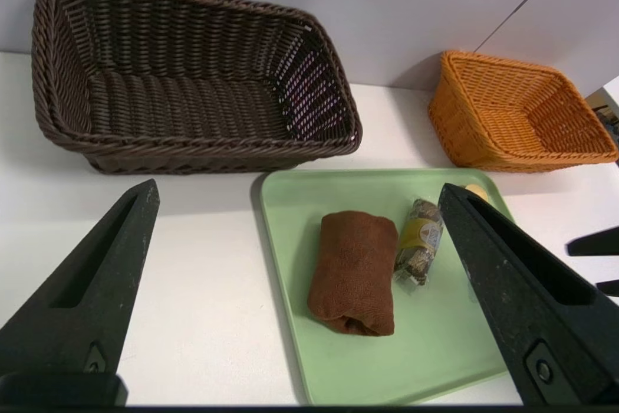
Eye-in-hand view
Grasp planning: width of the dark brown terry towel at (351, 284)? A rough figure will do. Answer: 3 inches.
